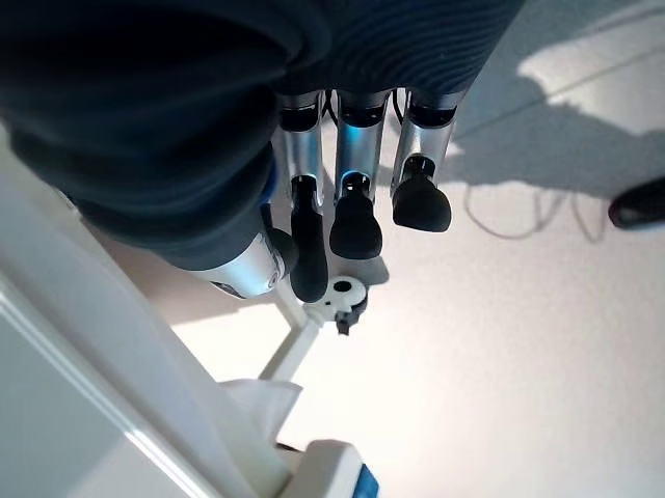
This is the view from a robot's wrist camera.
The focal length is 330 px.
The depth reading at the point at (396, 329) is 0.764m.
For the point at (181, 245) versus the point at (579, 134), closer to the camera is the point at (181, 245).
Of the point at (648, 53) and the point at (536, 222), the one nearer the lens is the point at (648, 53).
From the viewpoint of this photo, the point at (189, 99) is 0.046m away.
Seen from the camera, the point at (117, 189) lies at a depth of 0.051m.
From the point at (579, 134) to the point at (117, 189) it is 0.636m.
